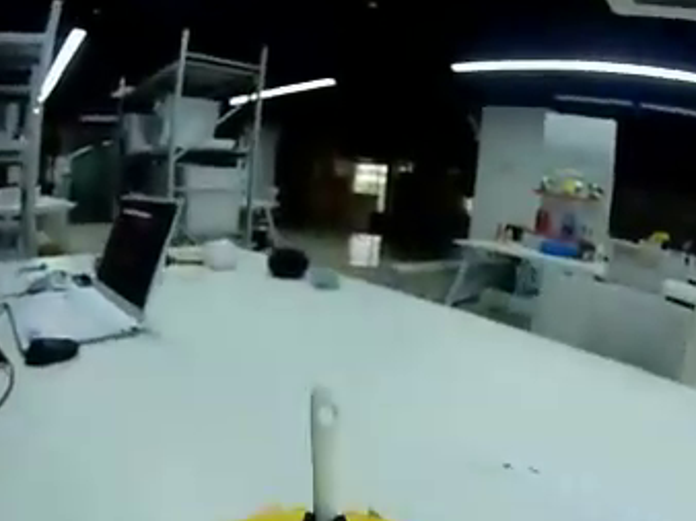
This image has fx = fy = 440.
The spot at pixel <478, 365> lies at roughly 77.2 cm from the camera.
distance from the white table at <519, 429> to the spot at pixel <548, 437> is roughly 4.4 cm
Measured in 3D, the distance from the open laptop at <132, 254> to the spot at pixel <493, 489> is 79.9 cm.
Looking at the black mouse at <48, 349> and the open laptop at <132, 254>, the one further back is the open laptop.
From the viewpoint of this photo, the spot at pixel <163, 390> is 55.0 cm away.
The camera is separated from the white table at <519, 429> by 54.1 cm.
